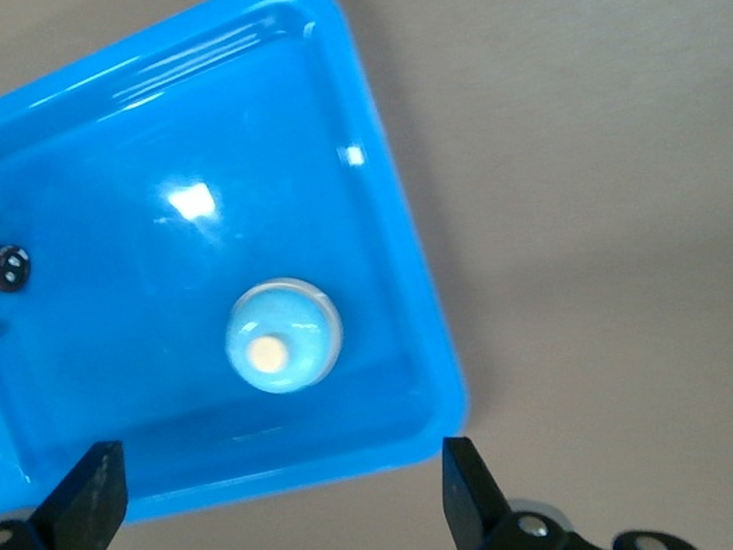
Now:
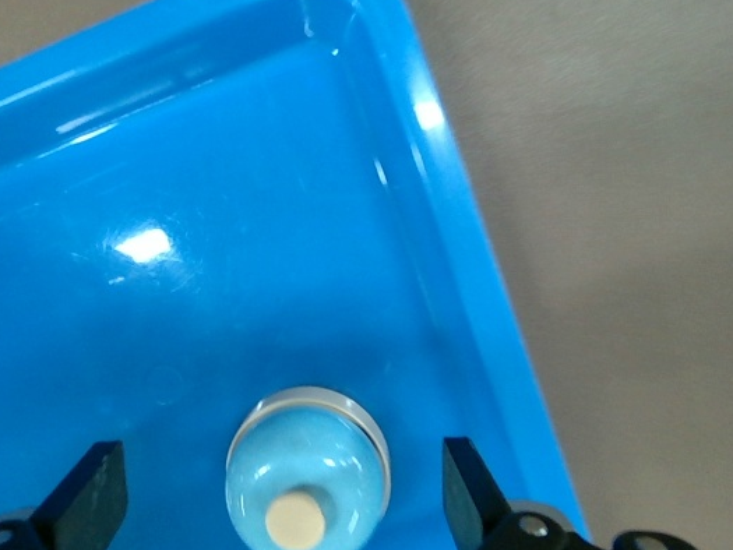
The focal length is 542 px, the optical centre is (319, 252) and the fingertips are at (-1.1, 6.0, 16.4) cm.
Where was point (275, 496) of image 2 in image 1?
[254, 338]
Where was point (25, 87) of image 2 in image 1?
[92, 74]
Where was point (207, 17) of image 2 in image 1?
[212, 26]
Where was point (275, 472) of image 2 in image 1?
[256, 325]
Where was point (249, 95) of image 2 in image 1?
[243, 77]
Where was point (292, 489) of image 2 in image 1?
[265, 335]
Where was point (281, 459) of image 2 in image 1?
[260, 318]
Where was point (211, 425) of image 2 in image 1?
[222, 301]
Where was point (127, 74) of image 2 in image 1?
[160, 64]
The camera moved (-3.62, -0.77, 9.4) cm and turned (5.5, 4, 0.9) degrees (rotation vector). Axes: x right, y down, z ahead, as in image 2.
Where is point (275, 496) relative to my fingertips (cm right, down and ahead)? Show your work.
Match in image 1: (254, 338)
Lens distortion: small
Corrected for the turn = (254, 338) rotated by (-5.5, -4, -0.9) degrees = (215, 395)
Disparity in y = 395 - 496 = -101 px
Pixels from centre = 395 - 252 = 143 px
Depth = (focal length · move down - pixels from centre · move ahead) / disparity = (542 · (-0.77) - 143 · 9.4) / (-101) = (-417.34 - 1344.2) / (-101) = -1761.54 / (-101) = 17.4 cm
Right of the camera = (x - centre x) · depth / focal length = (275 - 319) · 17.4 / 542 = -1.4 cm
Down from the camera = (y - centre y) · depth / focal length = (496 - 252) · 17.4 / 542 = 7.8 cm
From the fingertips = (right, down, depth) - fingertips = (-1.4, 7.8, 17.4) - (-1.1, 6.0, 16.4) = (-0.3, 1.8, 1.0) cm
Between the fingers? no
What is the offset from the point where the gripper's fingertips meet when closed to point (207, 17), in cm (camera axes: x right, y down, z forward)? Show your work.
Match in image 1: (212, 26)
Lens distortion: small
Corrected for the turn = (212, 26) rotated by (-5.5, -4, -0.9) degrees = (173, 84)
Disparity in y = 84 - 17 = 67 px
Pixels from centre = 84 - 252 = -168 px
Depth = (focal length · move down - pixels from centre · move ahead) / disparity = (542 · (-0.77) - (-168) · 9.4) / 67 = (-417.34 - (-1579.2)) / 67 = 1161.86 / 67 = 17.3 cm
Right of the camera = (x - centre x) · depth / focal length = (207 - 319) · 17.3 / 542 = -3.6 cm
Down from the camera = (y - centre y) · depth / focal length = (17 - 252) · 17.3 / 542 = -7.5 cm
From the fingertips = (right, down, depth) - fingertips = (-3.6, -7.5, 17.3) - (-1.1, 6.0, 16.4) = (-2.5, -13.5, 0.9) cm
Between the fingers? no
